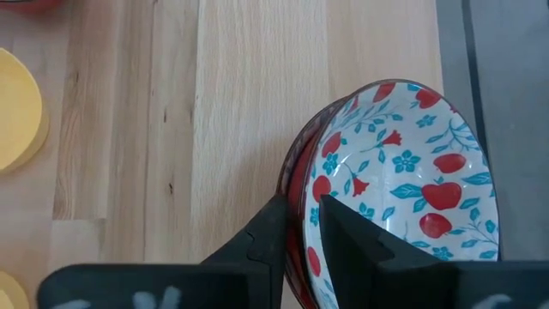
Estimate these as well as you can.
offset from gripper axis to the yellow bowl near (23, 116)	24.4cm left and 0.0cm up
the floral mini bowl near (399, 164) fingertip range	8.7cm
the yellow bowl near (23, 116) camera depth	25.7cm
